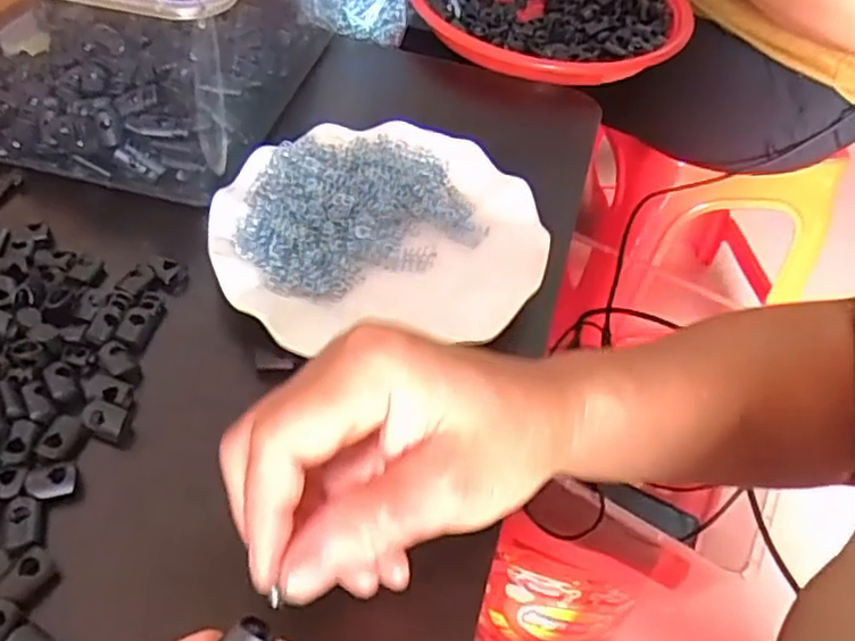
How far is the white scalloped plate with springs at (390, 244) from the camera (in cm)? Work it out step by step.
Opposite edges: (206, 239), (550, 239)
True size ≈ 19.8 cm
Apparent size = 550 - 206 = 344 px
Focal length ≈ 720 px
Distance = focal length × true size / apparent size = 720 × 19.8 / 344 = 41.4 cm
